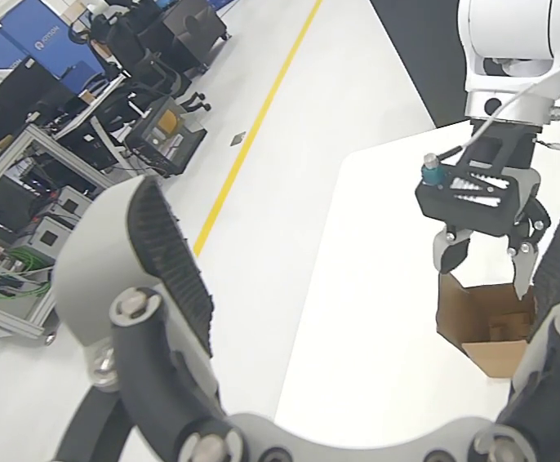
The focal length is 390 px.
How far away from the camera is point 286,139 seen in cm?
251.6

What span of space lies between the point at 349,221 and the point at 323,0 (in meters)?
3.621

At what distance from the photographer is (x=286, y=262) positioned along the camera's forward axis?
188.2 cm

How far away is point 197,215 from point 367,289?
2108 millimetres

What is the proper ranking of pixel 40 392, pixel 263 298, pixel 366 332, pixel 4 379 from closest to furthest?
pixel 366 332 → pixel 263 298 → pixel 40 392 → pixel 4 379

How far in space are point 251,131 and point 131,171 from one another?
0.990m

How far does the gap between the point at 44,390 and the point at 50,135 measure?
175.5 centimetres

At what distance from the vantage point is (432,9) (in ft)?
3.451

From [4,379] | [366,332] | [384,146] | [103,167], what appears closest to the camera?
[366,332]

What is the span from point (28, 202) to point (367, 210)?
3474mm

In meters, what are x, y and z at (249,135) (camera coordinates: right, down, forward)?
(-0.221, -0.693, 2.868)

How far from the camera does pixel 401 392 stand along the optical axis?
0.542 meters

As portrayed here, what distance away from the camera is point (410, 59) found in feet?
4.029

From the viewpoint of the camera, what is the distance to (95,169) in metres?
3.363

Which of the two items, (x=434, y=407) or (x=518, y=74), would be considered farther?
(x=434, y=407)

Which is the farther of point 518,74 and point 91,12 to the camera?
point 91,12

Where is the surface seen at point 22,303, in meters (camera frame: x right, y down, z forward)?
(-1.664, 0.463, 2.868)

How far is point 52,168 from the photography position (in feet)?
10.819

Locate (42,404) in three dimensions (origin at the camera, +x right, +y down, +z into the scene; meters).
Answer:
(-1.342, 0.984, 2.519)

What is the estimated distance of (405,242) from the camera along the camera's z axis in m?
0.668

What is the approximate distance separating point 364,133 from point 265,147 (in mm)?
784

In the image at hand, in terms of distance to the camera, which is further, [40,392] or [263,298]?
[40,392]

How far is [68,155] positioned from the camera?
3.075 m
